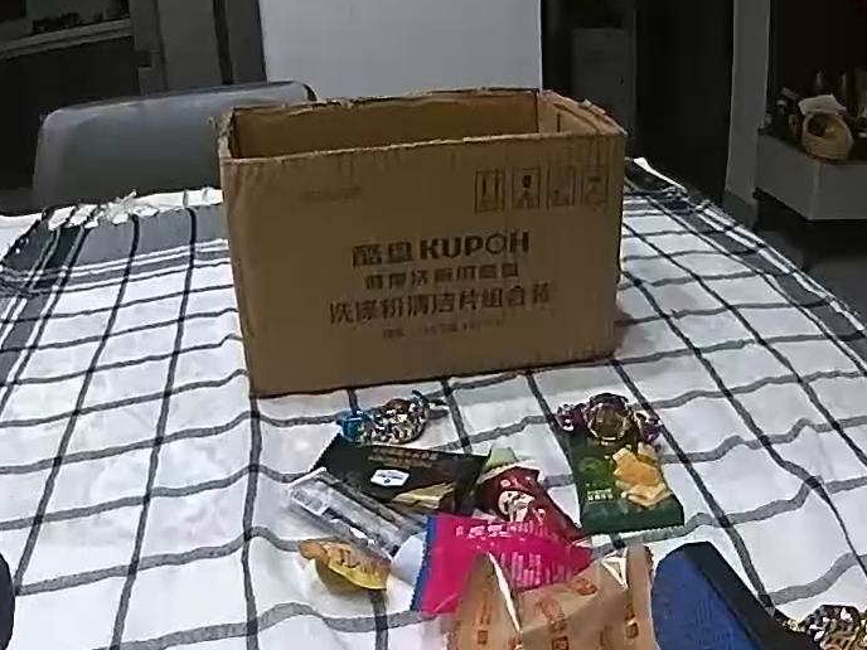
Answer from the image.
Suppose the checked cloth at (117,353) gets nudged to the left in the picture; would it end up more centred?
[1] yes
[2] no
2

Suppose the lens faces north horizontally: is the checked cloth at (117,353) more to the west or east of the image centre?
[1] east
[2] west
2

